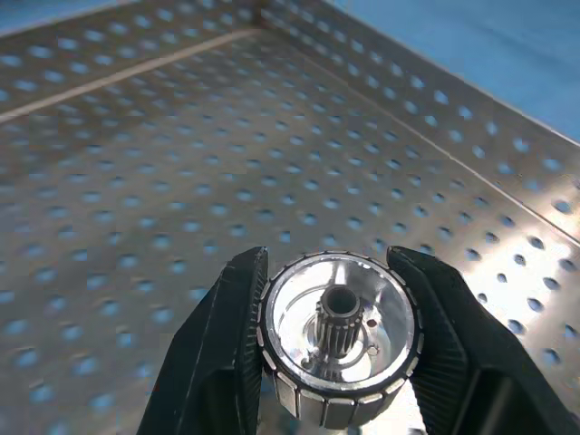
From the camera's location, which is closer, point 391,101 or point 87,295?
point 87,295

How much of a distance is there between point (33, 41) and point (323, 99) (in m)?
0.171

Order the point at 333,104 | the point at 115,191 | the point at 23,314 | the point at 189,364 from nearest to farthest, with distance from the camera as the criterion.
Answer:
1. the point at 189,364
2. the point at 23,314
3. the point at 115,191
4. the point at 333,104

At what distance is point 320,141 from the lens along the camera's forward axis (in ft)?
0.709

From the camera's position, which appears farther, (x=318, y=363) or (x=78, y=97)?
(x=78, y=97)

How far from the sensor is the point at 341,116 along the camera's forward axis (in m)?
0.230

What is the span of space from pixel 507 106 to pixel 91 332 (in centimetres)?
22.2

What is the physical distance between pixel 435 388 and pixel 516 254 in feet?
0.448

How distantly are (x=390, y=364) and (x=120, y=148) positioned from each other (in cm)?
19.5

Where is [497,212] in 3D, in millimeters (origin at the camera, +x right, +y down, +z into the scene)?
(113, -3, 188)

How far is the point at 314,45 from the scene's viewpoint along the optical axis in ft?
0.843

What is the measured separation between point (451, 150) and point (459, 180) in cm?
2.3

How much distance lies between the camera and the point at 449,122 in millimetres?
208

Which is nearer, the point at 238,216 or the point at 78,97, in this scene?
the point at 238,216

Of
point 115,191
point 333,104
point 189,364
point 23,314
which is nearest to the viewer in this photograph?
point 189,364

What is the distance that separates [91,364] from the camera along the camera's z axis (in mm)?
137

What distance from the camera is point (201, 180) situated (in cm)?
19.6

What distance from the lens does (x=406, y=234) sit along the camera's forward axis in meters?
0.178

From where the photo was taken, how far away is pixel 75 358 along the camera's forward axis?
138 millimetres

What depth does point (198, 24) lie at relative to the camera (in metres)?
0.250

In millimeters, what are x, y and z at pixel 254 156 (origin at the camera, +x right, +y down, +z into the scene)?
(-17, -35, 208)

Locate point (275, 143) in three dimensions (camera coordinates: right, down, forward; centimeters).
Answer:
(-0.5, -4.4, 21.5)

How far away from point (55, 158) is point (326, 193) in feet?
0.507
